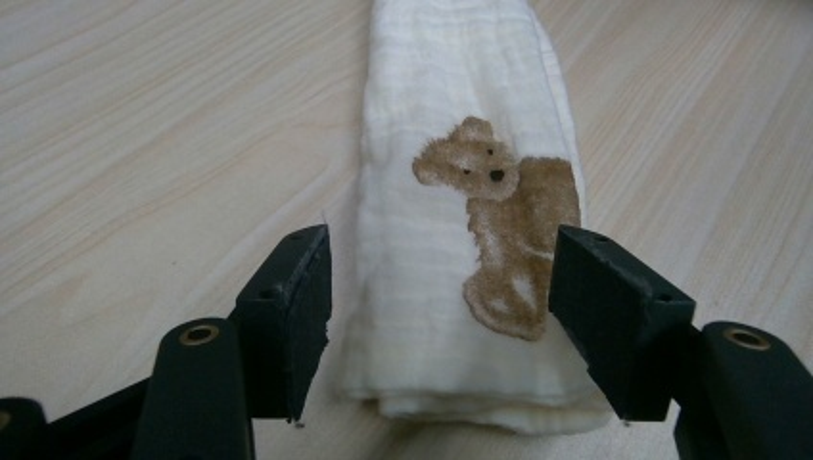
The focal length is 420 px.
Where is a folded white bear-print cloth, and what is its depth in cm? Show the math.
Position in the image: (451, 238)
Edge pixels: (357, 217), (580, 217)
Apparent size = 580 - 357 = 223 px
True size ≈ 7.1 cm
Distance = focal length * true size / apparent size = 420 * 7.1 / 223 = 13.4 cm
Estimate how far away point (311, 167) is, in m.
0.16
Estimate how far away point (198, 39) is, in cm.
18.8
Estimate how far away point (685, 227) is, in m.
0.15
